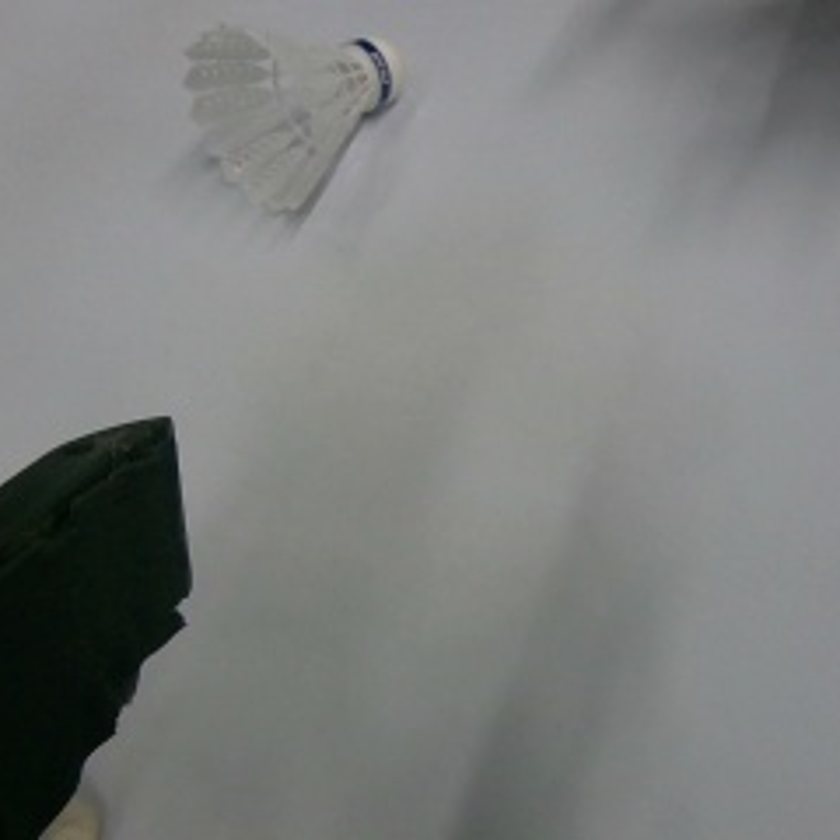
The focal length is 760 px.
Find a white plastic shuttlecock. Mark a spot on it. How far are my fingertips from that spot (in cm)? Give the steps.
Where the fingertips would meet: at (551, 471), depth ~ 11.4 cm
White plastic shuttlecock: at (281, 96), depth ~ 26.8 cm
Forward = object depth - fingertip depth = 26.8 - 11.4 = 15.4 cm
Right of the fingertips ~ -8.2 cm
Down from the fingertips ~ -12.2 cm
Total distance = sqrt(forward**2 + right**2 + down**2) = sqrt(15.4**2 + (-8.2)**2 + (-12.2)**2) = 21.3 cm
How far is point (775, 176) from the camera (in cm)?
29.3
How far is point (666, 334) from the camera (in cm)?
25.9
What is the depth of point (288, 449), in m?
0.239
